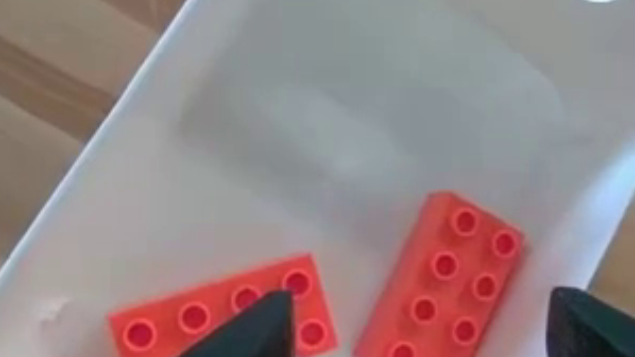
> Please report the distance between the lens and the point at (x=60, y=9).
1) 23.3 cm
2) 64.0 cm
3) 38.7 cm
1
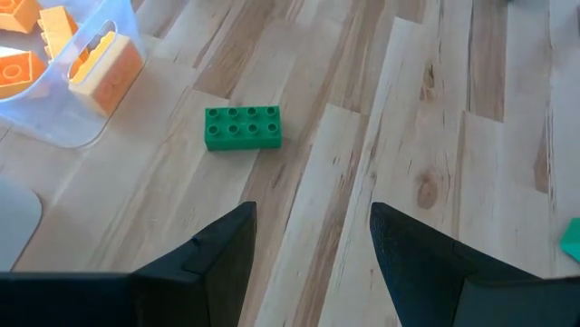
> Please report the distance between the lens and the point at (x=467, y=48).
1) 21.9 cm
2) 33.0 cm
2
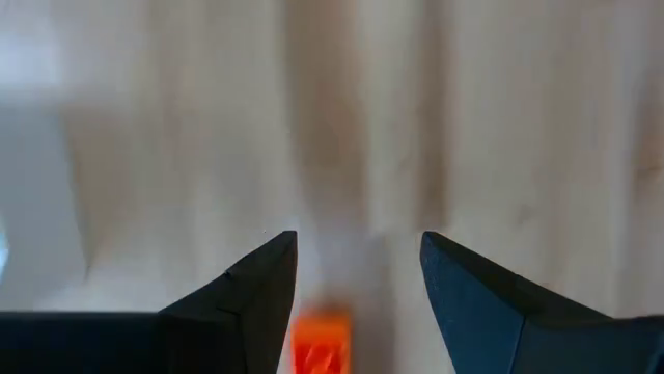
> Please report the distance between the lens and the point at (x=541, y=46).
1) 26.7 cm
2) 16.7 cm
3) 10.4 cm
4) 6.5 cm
2
